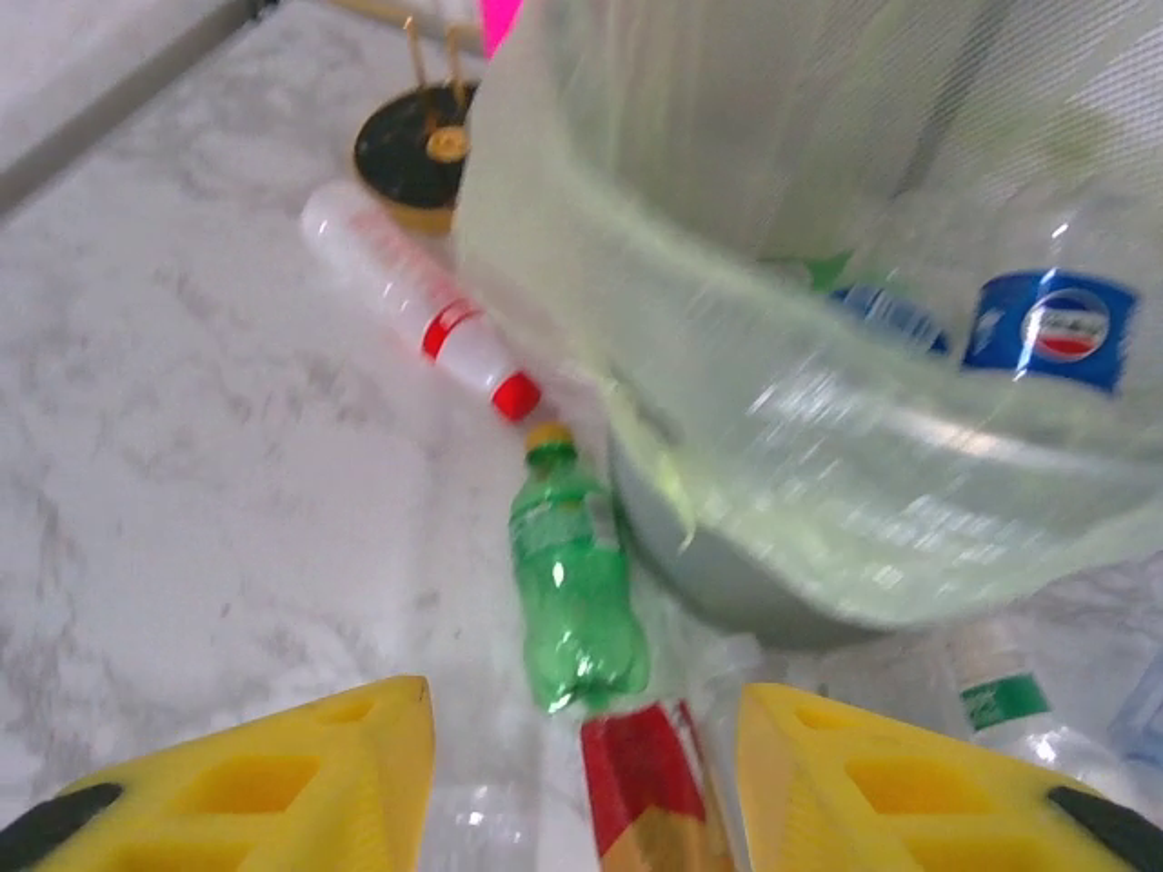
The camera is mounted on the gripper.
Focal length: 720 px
If the photo were rotated 180 degrees, which side of the red-label bottle seen at (x=397, y=282) would the green bottle seen at (x=578, y=589) be on, right or left?
a) right
b) left
Answer: b) left
If an outpainting tool extended the scene outward past the green bottle seen at (x=578, y=589), away from the red-label bottle seen at (x=397, y=282), which border would grow, left or right?
a) left
b) right
Answer: b) right
In a NumPy image array indexed as img[row, col] with row 0 at the top, is the row index of the green bottle seen at (x=578, y=589) larger than that of the red-label bottle seen at (x=397, y=282)?
a) no
b) yes
Answer: b) yes
